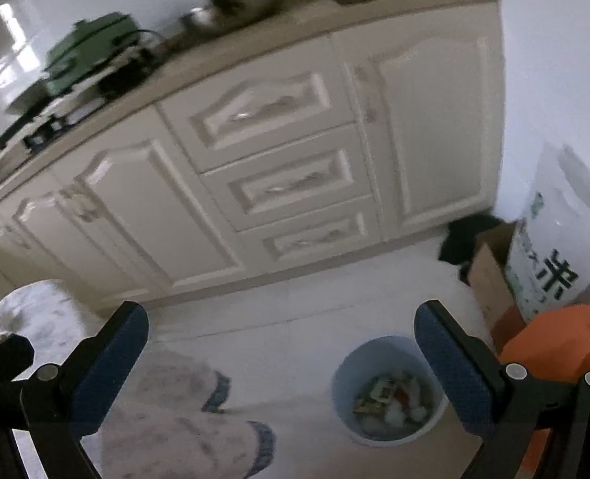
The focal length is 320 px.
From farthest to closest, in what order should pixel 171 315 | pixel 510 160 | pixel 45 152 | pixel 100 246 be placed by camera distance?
pixel 171 315
pixel 100 246
pixel 510 160
pixel 45 152

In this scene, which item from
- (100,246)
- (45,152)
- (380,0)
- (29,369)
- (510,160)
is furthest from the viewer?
(100,246)

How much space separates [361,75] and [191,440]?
69.6cm

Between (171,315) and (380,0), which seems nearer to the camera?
(380,0)

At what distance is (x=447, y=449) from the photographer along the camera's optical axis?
24.73 inches

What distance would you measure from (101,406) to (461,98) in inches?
33.28

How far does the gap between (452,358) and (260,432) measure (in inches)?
14.90

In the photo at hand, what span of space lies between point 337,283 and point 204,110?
0.694 m

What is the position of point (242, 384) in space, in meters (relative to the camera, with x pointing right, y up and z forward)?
(-0.161, -0.467, 0.945)

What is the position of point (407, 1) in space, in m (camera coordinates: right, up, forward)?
(0.236, 0.468, 0.487)

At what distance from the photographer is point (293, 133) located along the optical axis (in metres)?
0.709

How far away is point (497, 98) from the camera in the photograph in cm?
65.5

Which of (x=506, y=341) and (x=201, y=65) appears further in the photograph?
(x=506, y=341)

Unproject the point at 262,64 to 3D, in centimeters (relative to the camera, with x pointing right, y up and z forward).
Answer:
(-6.4, 35.2, 58.0)

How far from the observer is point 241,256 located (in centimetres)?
101.6

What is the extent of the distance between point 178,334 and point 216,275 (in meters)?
0.306

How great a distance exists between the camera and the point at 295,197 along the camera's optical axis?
33.66 inches

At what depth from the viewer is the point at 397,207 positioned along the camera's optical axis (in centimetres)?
91.4

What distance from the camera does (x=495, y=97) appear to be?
653mm

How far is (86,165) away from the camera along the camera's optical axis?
707 millimetres

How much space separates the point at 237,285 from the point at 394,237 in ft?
1.884

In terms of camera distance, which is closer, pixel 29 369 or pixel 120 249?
pixel 29 369

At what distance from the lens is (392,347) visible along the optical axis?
68.0 cm
